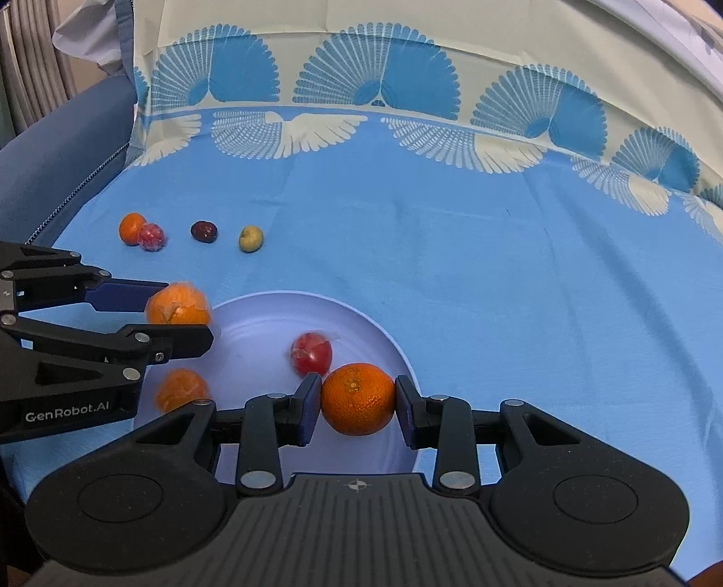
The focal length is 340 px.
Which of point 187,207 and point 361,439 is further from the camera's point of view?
point 187,207

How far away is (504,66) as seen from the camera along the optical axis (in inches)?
16.23

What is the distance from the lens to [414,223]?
1.140 feet

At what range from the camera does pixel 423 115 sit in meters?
0.49

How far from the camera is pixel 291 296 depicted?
25.6 cm

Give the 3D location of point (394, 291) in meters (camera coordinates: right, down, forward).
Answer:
(0.031, -0.010, 0.291)

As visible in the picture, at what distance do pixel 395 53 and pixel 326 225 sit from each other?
0.34m

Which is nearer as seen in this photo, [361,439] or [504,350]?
[361,439]

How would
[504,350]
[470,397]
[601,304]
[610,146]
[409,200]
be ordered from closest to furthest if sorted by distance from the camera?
[470,397]
[504,350]
[601,304]
[409,200]
[610,146]

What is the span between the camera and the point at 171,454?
5.9 centimetres

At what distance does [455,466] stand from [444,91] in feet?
1.84

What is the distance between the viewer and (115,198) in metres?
0.40

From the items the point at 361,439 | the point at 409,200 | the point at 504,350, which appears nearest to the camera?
the point at 361,439

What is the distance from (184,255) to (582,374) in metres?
0.40

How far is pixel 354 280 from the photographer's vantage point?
300 mm

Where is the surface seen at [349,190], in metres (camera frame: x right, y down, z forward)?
(-0.010, -0.132, 0.385)

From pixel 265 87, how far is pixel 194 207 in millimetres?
269

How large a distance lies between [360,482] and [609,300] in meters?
0.34

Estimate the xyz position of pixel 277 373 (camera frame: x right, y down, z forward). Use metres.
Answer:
(-0.059, 0.051, 0.238)

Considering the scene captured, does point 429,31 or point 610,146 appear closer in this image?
point 429,31

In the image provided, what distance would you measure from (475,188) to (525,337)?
218 mm

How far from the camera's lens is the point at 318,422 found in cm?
21.4

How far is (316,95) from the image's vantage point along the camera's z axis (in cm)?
48.6
